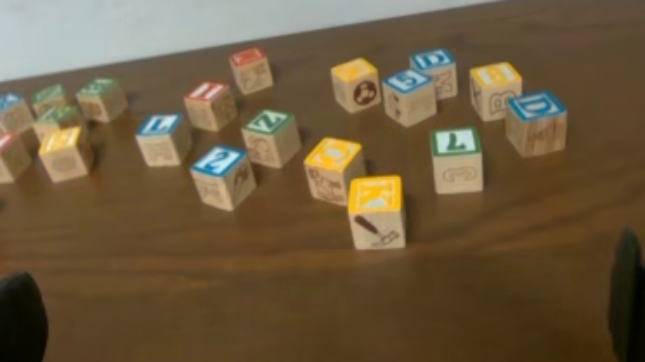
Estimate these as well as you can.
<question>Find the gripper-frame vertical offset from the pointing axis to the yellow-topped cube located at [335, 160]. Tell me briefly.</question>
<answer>You'd move 0.106 m down.</answer>
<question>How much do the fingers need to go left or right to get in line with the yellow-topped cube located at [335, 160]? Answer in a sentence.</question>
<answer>Measured left/right from the fingertips, the yellow-topped cube located at [335, 160] sits 0.010 m to the right.</answer>
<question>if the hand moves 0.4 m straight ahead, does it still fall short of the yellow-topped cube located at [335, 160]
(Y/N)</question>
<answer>N</answer>
